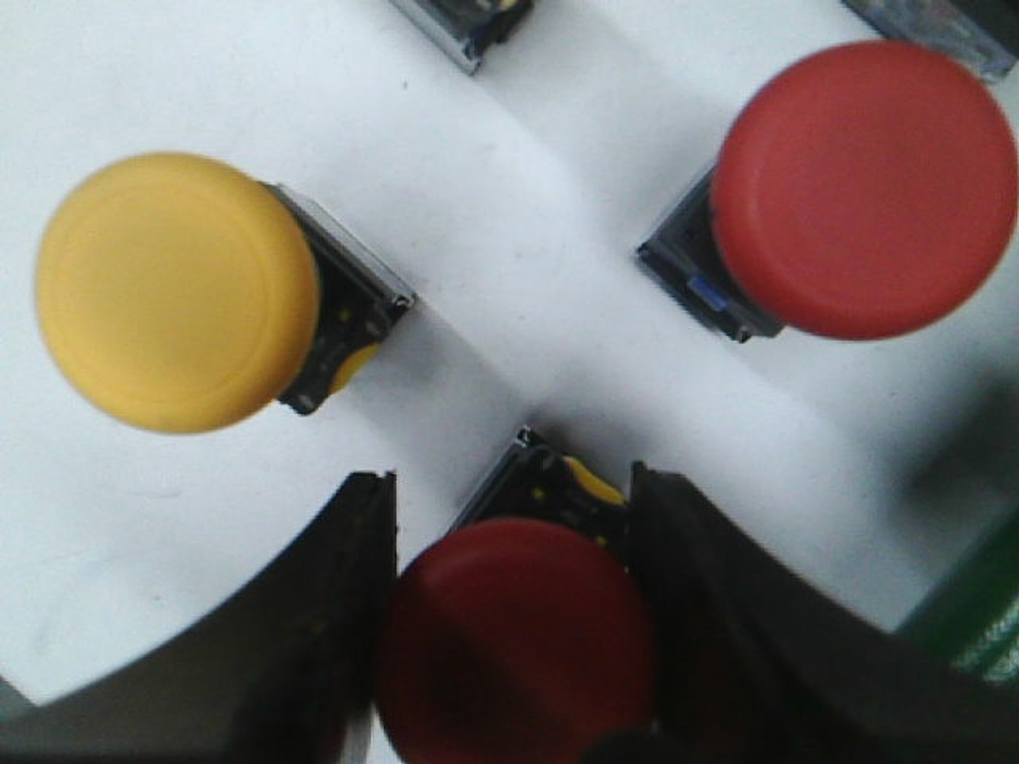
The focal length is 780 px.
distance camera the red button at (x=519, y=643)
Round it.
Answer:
10 centimeters
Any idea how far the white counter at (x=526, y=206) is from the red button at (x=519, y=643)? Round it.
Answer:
10 centimeters
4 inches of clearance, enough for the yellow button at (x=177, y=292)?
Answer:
Yep
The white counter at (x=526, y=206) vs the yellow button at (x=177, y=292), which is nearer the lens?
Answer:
The yellow button
